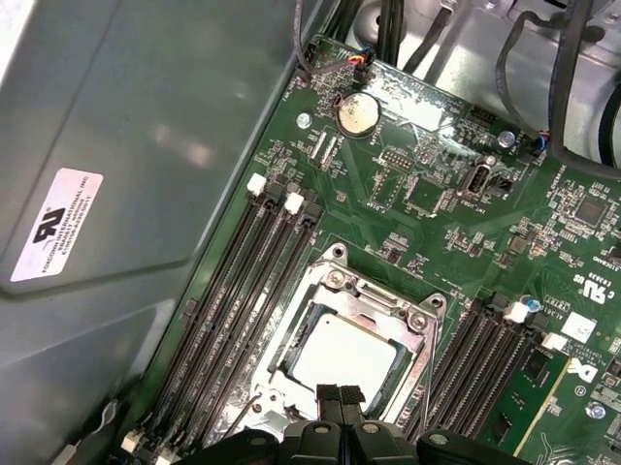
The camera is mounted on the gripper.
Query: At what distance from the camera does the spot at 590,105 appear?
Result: About 196 millimeters
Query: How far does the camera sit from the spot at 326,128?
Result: About 196 millimeters
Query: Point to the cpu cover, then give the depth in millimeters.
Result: 367,301, 191 millimeters
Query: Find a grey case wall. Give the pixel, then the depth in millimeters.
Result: 147,195, 128 millimeters
